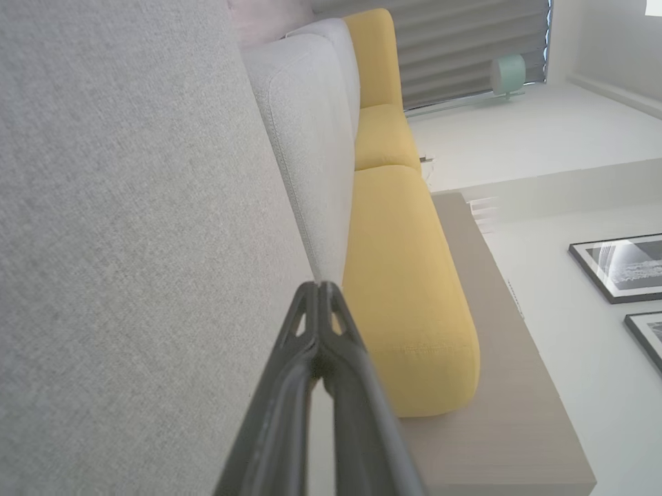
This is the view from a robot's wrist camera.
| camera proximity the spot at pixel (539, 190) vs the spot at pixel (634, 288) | the spot at pixel (634, 288) |
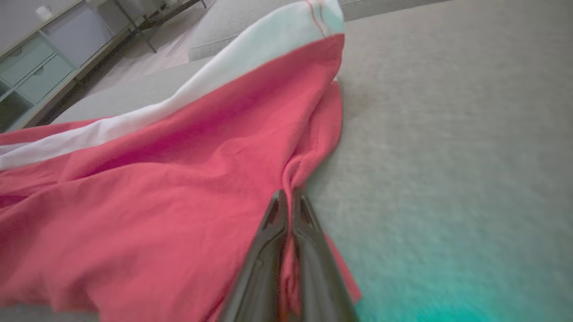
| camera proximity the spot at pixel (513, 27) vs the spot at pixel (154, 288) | the spot at pixel (154, 288) |
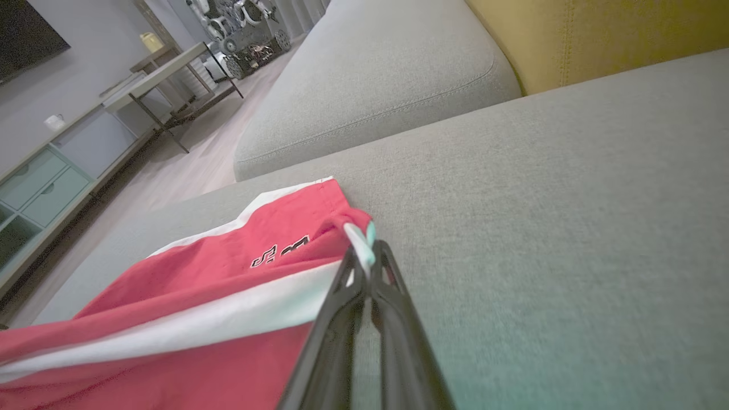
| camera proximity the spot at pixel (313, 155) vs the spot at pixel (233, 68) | the spot at pixel (313, 155) |
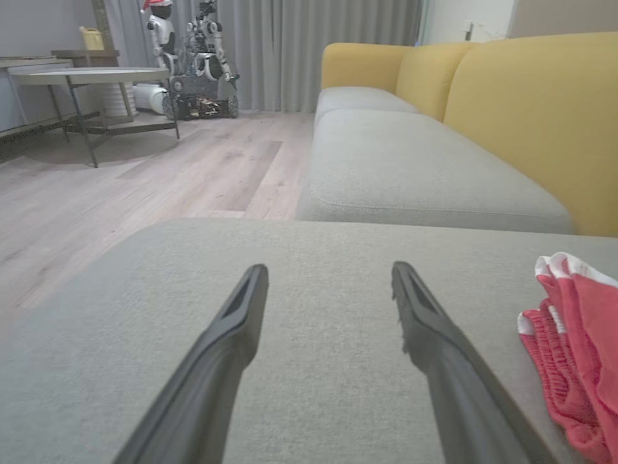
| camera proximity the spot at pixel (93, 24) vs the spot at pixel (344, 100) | the spot at pixel (344, 100) |
